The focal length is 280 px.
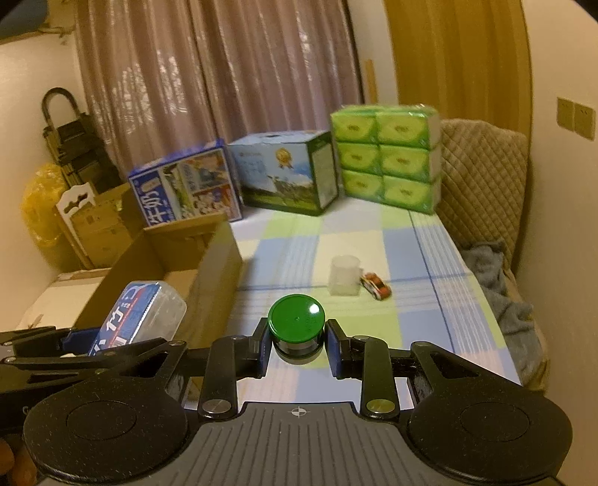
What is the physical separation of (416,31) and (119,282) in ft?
3.17

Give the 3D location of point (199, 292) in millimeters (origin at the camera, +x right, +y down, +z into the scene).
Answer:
(-140, 48, 382)

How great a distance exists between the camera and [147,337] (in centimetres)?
16.0

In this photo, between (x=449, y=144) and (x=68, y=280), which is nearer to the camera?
(x=449, y=144)

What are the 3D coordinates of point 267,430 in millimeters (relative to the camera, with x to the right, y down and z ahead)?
(-6, 36, 50)

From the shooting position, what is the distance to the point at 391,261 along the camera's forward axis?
20.98 inches

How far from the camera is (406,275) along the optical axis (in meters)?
0.49

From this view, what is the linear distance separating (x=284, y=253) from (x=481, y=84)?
78.7 cm

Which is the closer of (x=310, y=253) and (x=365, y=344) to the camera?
(x=365, y=344)

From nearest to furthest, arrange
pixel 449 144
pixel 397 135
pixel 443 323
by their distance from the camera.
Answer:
pixel 443 323
pixel 397 135
pixel 449 144

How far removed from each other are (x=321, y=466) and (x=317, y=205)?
27.07 inches

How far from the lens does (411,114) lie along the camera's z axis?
0.52 m

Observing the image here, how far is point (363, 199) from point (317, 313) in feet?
2.20

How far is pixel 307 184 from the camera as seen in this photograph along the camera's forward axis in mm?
676

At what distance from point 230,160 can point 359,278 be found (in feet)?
1.70

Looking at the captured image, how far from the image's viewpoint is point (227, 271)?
1.681ft

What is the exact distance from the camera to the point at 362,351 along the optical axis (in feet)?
0.32

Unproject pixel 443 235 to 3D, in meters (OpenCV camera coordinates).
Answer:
(0.326, -0.050, 0.563)

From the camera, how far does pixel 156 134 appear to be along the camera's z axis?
1581 mm

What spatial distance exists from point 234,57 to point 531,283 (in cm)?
181.7

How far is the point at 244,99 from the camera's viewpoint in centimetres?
141.9

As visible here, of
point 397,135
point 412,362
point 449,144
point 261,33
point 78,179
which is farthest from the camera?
point 78,179

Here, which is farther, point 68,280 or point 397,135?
point 68,280
